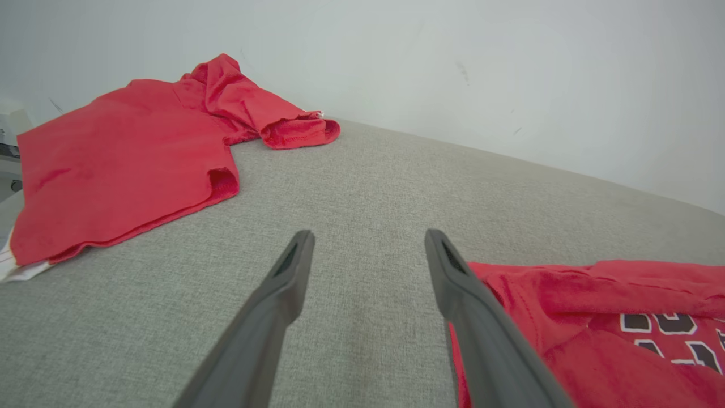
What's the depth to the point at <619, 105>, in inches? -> 21.6 in
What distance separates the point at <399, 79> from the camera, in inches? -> 21.7 in
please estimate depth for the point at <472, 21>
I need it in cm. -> 48.6 cm
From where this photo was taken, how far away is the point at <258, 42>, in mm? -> 528 mm
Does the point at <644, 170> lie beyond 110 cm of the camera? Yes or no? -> no
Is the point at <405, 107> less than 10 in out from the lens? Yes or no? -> no
